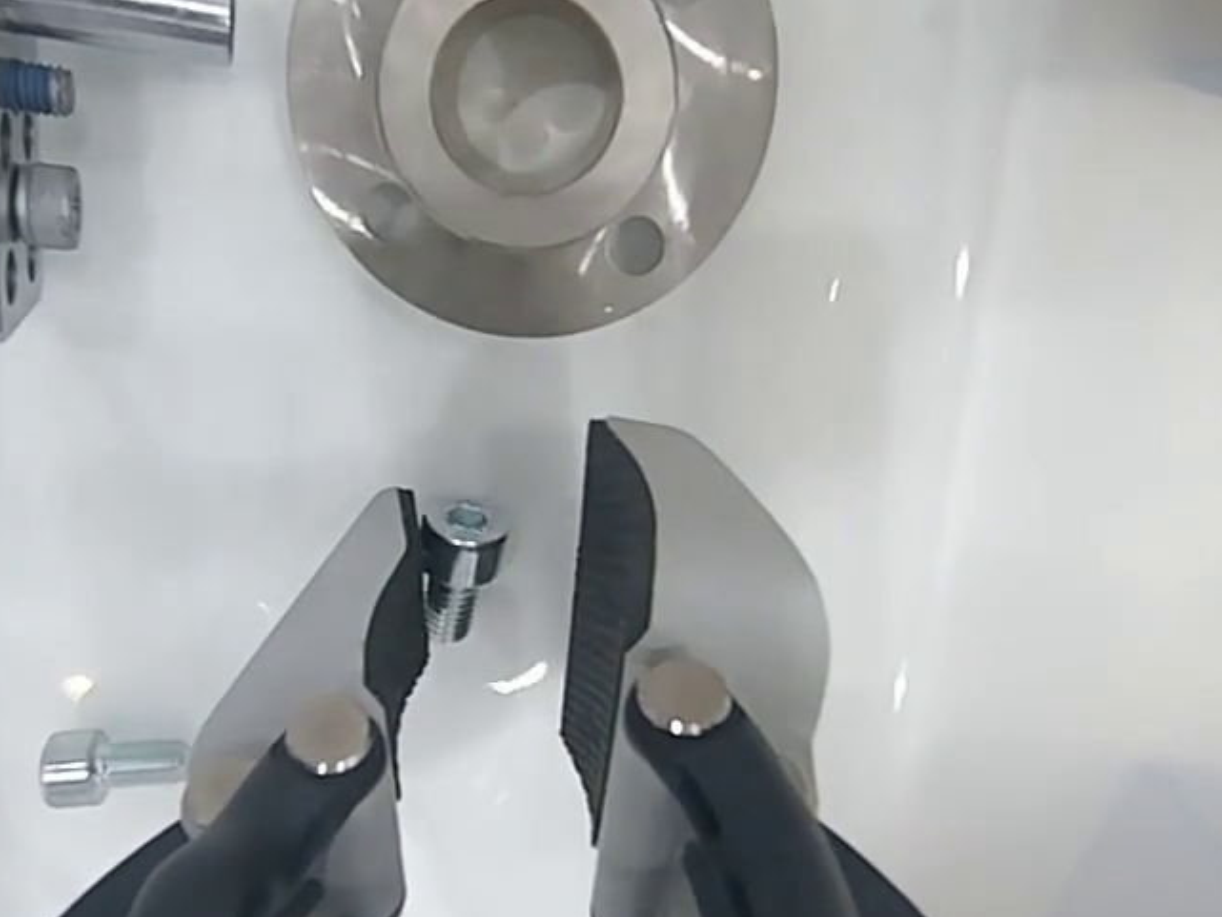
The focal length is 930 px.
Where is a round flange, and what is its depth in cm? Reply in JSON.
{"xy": [529, 37], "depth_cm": 11.2}
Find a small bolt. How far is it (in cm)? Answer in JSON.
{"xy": [460, 534], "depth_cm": 12.8}
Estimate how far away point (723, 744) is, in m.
0.083
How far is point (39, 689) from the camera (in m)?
0.159
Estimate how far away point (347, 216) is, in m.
0.119
